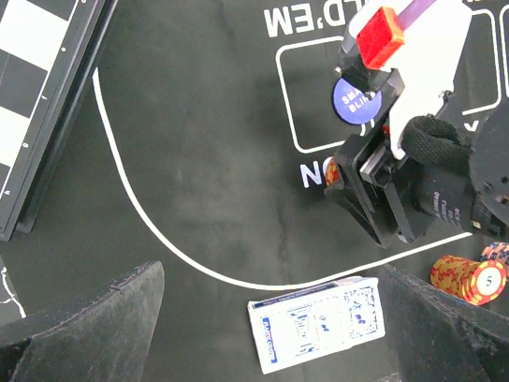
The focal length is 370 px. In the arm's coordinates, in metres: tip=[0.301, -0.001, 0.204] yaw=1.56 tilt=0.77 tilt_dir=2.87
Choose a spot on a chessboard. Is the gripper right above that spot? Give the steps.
Chessboard: at (36, 41)
Going straight down, the gripper lands at: (221, 219)
Error right in the image ≈ -0.127 m
Error up in the image ≈ 0.129 m
Image right, in the arm's axes = (cos(yaw), sin(yaw)) = (cos(1.56), sin(1.56)) = (0.011, 1.000)
Image up, in the arm's axes = (-sin(yaw), cos(yaw)) = (-1.000, 0.011)
Move = error right * image right + error up * image up = -0.127 * (0.011, 1.000) + 0.129 * (-1.000, 0.011) = (-0.130, -0.126) m
New position = tip + move = (0.301, -0.001) + (-0.130, -0.126) = (0.171, -0.127) m
Length of the move = sqrt((-0.130)^2 + (-0.126)^2) = 0.181 m
Lined up (within 0.02 m)? 0.181 >= 0.02, so no
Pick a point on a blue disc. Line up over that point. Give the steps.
Blue disc: at (353, 107)
Going straight down, the gripper lands at: (221, 219)
Error right in the image ≈ 0.122 m
Error up in the image ≈ 0.103 m
Image right, in the arm's axes = (cos(yaw), sin(yaw)) = (cos(1.56), sin(1.56)) = (0.011, 1.000)
Image up, in the arm's axes = (-sin(yaw), cos(yaw)) = (-1.000, 0.011)
Move = error right * image right + error up * image up = 0.122 * (0.011, 1.000) + 0.103 * (-1.000, 0.011) = (-0.102, 0.123) m
New position = tip + move = (0.301, -0.001) + (-0.102, 0.123) = (0.199, 0.122) m
Length of the move = sqrt((-0.102)^2 + 0.123^2) = 0.160 m
Lined up before the move (within 0.02 m)? 0.160 >= 0.02, so no
